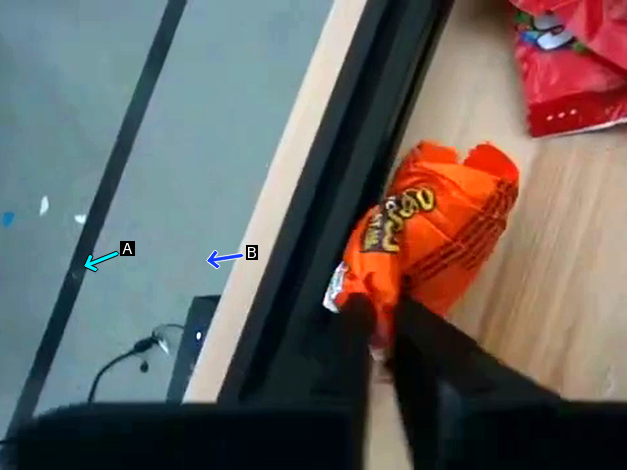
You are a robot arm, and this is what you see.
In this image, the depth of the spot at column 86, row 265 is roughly 1.305 meters.
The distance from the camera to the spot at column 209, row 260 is 1.155 meters.
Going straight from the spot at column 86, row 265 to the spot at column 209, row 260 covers 0.433 meters.
